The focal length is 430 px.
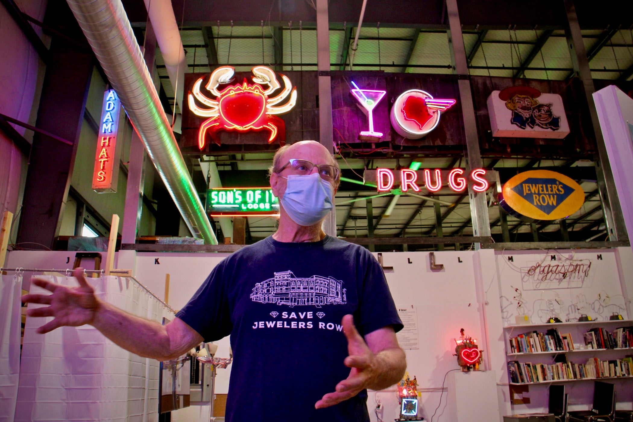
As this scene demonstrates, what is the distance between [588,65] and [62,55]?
9.56 meters

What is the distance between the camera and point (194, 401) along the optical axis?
5.69 meters

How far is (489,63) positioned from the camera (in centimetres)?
958

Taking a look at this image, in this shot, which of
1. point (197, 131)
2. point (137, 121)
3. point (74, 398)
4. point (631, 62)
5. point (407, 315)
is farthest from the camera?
point (631, 62)

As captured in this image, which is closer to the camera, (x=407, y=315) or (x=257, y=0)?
(x=407, y=315)

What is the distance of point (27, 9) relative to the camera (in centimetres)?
673

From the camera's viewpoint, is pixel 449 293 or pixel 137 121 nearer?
pixel 137 121

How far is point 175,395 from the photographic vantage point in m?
4.50

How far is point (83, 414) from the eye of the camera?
3.79 m

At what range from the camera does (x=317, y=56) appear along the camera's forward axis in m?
8.11

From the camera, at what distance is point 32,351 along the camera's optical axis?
3.93 m

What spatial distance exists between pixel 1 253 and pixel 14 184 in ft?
7.85

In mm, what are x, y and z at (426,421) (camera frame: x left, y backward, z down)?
(-1438, -5676, 2756)

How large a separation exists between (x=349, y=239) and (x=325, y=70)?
3450 mm

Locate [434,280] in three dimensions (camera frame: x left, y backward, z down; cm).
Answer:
(-177, -647, 104)

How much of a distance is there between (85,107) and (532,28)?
8349 mm

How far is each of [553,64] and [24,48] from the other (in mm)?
10181

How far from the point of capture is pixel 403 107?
8.00 m

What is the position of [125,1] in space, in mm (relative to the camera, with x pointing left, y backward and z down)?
(3552, -8078, -3911)

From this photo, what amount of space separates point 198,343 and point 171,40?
7212 millimetres

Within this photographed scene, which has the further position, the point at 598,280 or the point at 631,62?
the point at 631,62

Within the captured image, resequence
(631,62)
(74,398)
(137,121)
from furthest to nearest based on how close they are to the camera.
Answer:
(631,62) → (137,121) → (74,398)

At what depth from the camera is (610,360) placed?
6.21 meters
